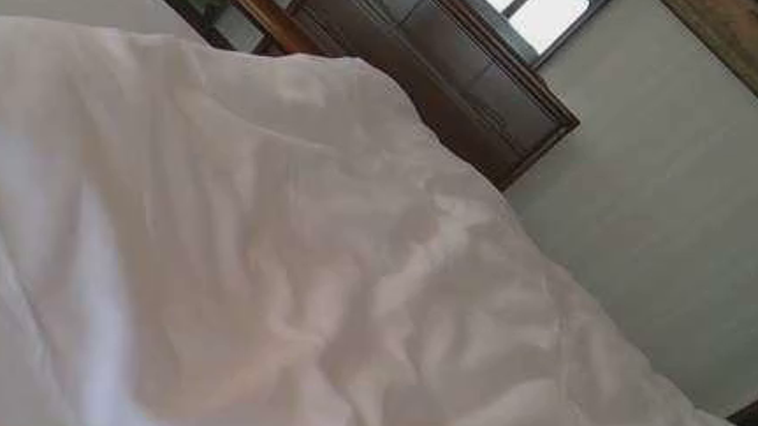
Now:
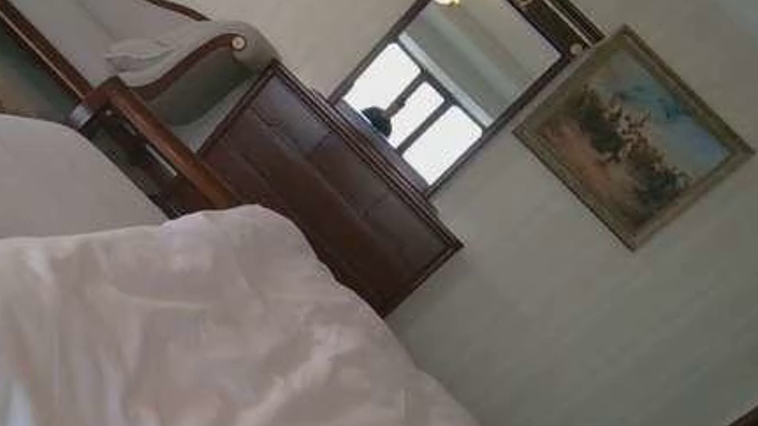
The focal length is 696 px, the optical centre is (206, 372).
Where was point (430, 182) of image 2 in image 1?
[538, 51]
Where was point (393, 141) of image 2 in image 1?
[495, 6]
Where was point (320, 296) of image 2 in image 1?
[437, 164]
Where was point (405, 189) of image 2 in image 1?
[510, 59]
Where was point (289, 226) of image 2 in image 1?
[394, 86]
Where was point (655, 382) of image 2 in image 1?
out of view
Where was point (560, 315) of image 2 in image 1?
[686, 204]
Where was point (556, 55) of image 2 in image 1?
out of view
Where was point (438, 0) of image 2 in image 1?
out of view
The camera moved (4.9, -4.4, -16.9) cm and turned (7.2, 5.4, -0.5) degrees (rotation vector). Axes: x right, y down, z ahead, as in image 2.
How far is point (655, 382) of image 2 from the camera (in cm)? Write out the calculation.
Match in image 1: out of view, so can't triangulate
Depth ≈ 340.5 cm
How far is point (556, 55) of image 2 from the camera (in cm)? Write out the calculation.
Match in image 1: out of view, so can't triangulate
Depth ≈ 312.5 cm
